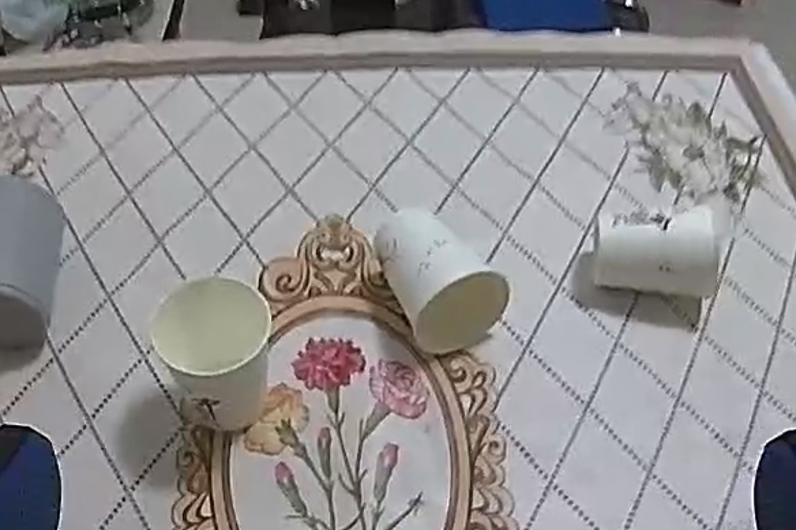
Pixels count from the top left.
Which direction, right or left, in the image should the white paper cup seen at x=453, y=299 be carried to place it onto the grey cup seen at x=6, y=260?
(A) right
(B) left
B
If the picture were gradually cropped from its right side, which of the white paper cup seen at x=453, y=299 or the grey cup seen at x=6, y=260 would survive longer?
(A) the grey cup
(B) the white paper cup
A
